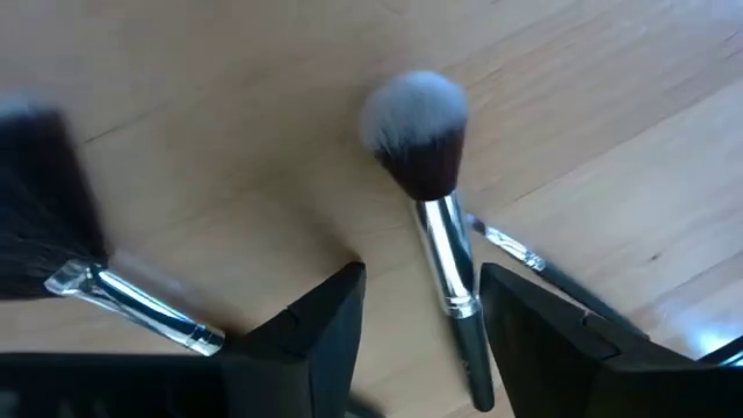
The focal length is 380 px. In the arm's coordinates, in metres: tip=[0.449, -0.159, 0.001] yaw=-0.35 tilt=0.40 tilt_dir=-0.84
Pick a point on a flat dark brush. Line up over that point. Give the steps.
Flat dark brush: at (42, 209)
Spot straight below the gripper: (409, 278)
Gap right in the picture ≈ -0.075 m
Gap up in the picture ≈ 0.037 m
Picture right, in the arm's axes = (cos(yaw), sin(yaw)) = (cos(-0.35), sin(-0.35)) = (0.939, -0.343)
Picture up, in the arm's axes = (-sin(yaw), cos(yaw)) = (0.343, 0.939)
Move = gap right × picture right + gap up × picture up = -0.075 × (0.939, -0.343) + 0.037 × (0.343, 0.939) = (-0.058, 0.060) m
Target = tip + move = (0.449, -0.159) + (-0.058, 0.060) = (0.391, -0.099) m
Length of the move = √((-0.058)² + 0.060²) = 0.083 m
Already lined up (within 0.02 m)? 0.083 ≥ 0.02, so no
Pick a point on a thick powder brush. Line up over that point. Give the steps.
Thick powder brush: at (424, 151)
Spot straight below the gripper: (409, 278)
Gap right in the picture ≈ 0.000 m
Gap up in the picture ≈ 0.040 m
Picture right, in the arm's axes = (cos(yaw), sin(yaw)) = (cos(-0.35), sin(-0.35)) = (0.939, -0.343)
Picture up, in the arm's axes = (-sin(yaw), cos(yaw)) = (0.343, 0.939)
Move = gap right × picture right + gap up × picture up = 0.000 × (0.939, -0.343) + 0.040 × (0.343, 0.939) = (0.014, 0.038) m
Target = tip + move = (0.449, -0.159) + (0.014, 0.038) = (0.463, -0.121) m
Length of the move = √(0.014² + 0.038²) = 0.040 m
Already lined up (within 0.02 m)? 0.040 ≥ 0.02, so no
